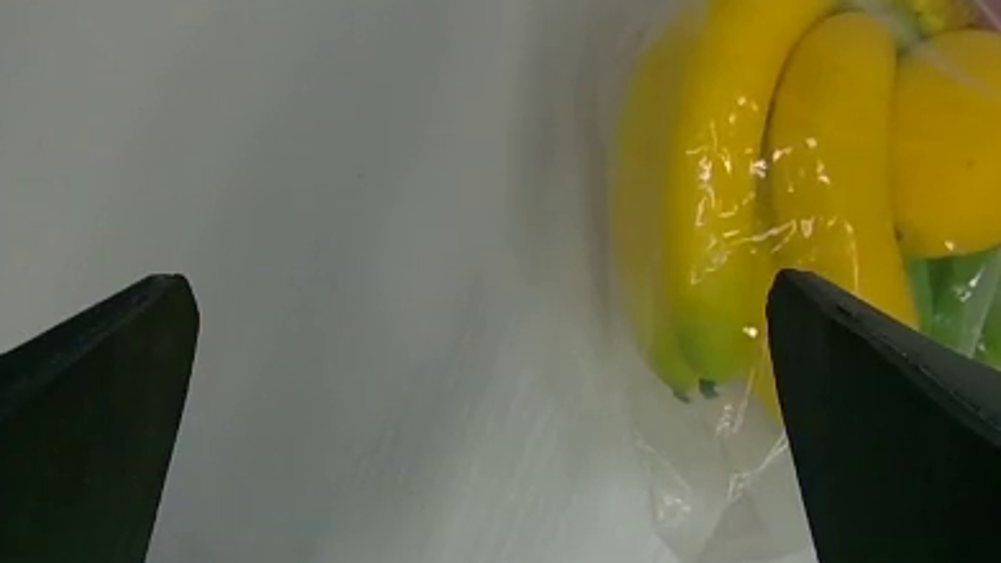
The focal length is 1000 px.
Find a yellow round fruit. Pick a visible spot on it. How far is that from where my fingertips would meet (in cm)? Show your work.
Where the fingertips would meet: pixel (477, 299), depth ≈ 14.9 cm
Yellow round fruit: pixel (979, 106), depth ≈ 32.3 cm
Ahead = object depth - fingertip depth = 32.3 - 14.9 = 17.4 cm
Right of the fingertips ≈ 16.4 cm
Down from the fingertips ≈ -4.0 cm
Distance = sqrt(ahead^2 + right^2 + down^2) = sqrt(17.4^2 + 16.4^2 + (-4.0)^2) = 24.2 cm
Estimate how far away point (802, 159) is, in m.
0.312
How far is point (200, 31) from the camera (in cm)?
39.6
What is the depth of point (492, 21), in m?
0.409
